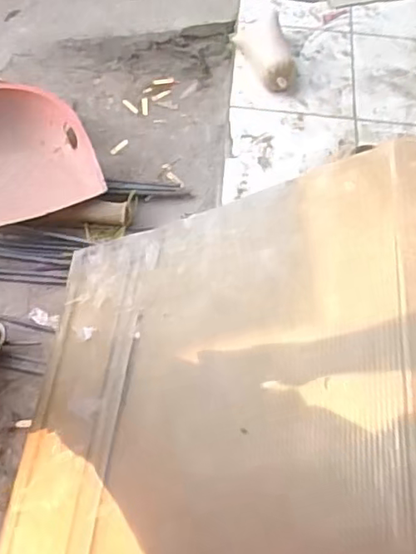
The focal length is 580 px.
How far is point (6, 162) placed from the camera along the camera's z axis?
1488 mm

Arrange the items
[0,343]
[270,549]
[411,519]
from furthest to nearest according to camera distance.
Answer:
[0,343] → [270,549] → [411,519]

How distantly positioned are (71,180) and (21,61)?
0.514 m

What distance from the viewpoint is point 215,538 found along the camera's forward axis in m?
0.635

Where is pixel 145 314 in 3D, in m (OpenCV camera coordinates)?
(-0.097, 0.057, 0.902)

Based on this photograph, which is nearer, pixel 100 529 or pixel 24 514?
pixel 100 529

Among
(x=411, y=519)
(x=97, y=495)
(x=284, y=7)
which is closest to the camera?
(x=411, y=519)

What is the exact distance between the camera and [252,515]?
0.628 metres

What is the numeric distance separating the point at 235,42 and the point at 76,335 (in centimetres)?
92.1

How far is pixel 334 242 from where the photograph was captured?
73.3 cm

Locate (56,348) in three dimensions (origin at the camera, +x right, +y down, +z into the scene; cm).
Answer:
(-26.2, 12.3, 101.4)

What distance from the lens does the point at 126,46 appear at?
1.669 metres

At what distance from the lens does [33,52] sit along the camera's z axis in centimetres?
170.4

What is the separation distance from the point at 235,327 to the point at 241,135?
28.06 inches

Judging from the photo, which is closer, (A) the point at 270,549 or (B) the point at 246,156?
(A) the point at 270,549

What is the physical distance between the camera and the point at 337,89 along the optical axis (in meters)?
1.449

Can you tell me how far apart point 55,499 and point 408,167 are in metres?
0.650

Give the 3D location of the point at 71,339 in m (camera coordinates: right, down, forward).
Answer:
(-0.229, 0.105, 0.989)

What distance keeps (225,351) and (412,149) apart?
0.353 meters

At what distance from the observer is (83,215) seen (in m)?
1.409

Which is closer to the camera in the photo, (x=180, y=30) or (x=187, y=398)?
(x=187, y=398)

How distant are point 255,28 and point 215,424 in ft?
3.840

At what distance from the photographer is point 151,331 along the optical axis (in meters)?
0.871
